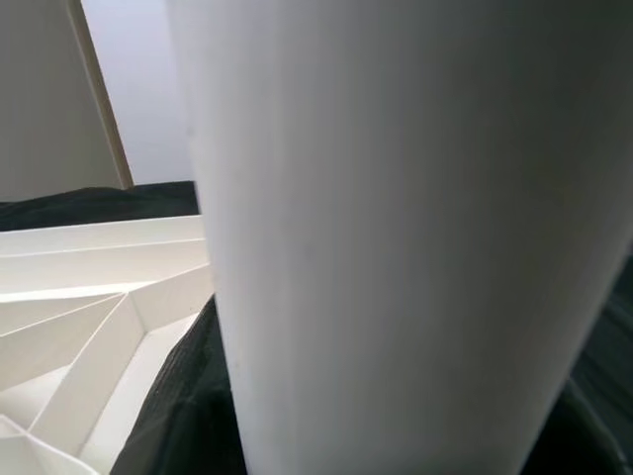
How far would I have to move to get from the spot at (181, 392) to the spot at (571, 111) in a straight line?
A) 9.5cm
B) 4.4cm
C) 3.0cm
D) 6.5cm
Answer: D)
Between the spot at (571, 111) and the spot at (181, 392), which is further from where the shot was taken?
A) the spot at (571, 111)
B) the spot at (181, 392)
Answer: B)
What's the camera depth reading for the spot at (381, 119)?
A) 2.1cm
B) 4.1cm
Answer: B)
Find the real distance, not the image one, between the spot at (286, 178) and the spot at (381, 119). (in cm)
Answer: 1.3cm
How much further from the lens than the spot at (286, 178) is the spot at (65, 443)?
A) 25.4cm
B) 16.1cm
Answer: B)
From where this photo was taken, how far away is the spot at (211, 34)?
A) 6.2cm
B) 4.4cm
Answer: B)
